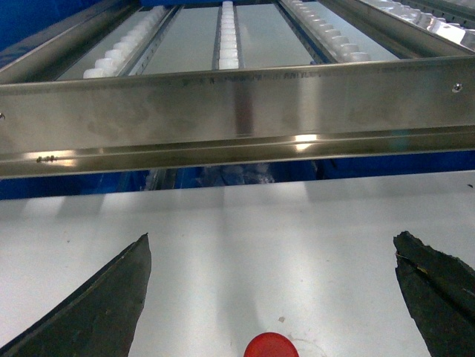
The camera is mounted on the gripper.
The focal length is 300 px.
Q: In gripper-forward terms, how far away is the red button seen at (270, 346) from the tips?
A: 4.5cm
